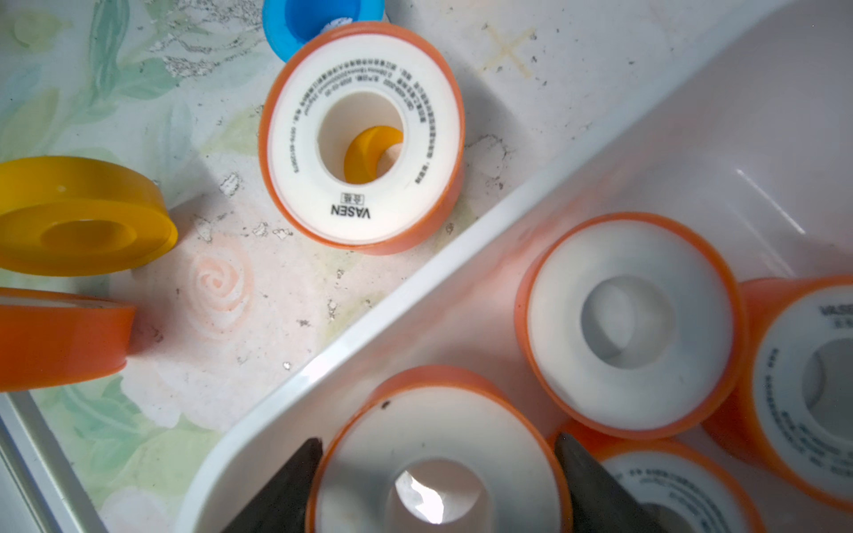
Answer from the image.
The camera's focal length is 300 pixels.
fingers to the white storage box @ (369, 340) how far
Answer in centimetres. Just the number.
4.2
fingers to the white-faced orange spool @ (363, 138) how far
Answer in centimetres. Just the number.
11.4
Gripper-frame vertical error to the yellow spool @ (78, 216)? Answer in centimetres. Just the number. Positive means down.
-5.6
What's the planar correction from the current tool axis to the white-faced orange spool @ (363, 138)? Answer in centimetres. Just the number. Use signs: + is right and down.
[-3.0, -8.0]
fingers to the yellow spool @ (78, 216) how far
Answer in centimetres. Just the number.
15.5
